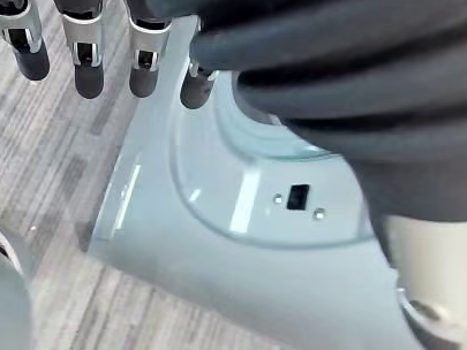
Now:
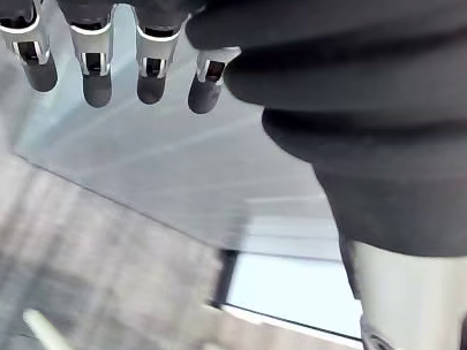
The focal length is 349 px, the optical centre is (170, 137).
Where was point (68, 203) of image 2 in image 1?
[142, 300]
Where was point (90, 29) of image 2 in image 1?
on the gripper
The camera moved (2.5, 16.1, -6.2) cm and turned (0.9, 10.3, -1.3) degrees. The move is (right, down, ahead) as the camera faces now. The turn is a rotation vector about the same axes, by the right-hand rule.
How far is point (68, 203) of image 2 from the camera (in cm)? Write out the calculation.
In image 1: (142, 300)
Lens distortion: small
With the camera's turn undone = (142, 300) rotated by (-0.9, -10.3, 1.3) degrees = (73, 311)
Shift in y = 311 − 203 = 108 px
Pixels from centre = 311 − 137 = 174 px
Depth = (focal length × move down − pixels from centre × move ahead) ÷ shift = (349 × 16.1 − 174 × (-6.2)) ÷ 108 = (5618.9 − (-1078.8)) ÷ 108 = 6697.7 ÷ 108 = 62.0 cm
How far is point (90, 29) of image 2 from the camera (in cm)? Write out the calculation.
In image 1: it moves with the camera, so can't triangulate
Depth ≈ 14.6 cm
